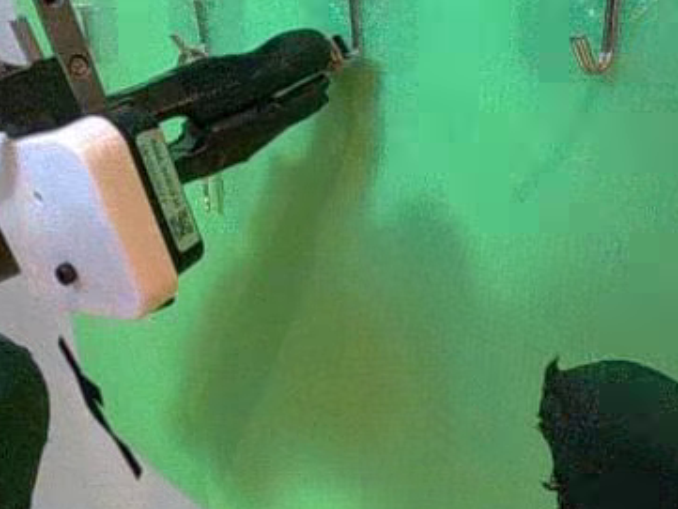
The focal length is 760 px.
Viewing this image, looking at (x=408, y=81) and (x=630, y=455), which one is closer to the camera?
(x=630, y=455)

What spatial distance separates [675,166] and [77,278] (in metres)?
0.161

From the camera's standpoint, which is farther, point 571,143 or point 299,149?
point 299,149

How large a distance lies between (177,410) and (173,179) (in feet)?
0.981

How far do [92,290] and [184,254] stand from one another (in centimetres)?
2.7

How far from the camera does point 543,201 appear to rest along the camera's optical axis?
0.801 feet

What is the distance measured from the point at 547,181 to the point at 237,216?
15.9 cm

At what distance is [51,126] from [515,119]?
13.7 cm

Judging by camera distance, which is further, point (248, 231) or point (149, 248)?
point (248, 231)

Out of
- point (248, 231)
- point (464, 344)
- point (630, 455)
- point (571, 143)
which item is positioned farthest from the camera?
point (248, 231)

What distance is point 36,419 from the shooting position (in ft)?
0.290

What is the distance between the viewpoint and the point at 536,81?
9.26 inches

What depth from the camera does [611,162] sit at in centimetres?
22.6

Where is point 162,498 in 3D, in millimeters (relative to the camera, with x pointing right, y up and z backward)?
(-125, -173, -518)

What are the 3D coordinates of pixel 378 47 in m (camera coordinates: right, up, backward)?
(0.013, 0.071, -0.272)

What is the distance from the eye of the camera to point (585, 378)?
96 millimetres

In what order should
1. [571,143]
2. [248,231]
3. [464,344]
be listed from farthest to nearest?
[248,231] → [464,344] → [571,143]

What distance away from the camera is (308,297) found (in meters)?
0.337

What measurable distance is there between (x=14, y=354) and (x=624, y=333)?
193 mm

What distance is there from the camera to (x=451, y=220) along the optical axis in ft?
0.889

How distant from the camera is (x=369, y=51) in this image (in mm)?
275

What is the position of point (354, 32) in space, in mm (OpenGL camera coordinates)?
(4, 77, -277)

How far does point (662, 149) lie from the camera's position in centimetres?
21.5
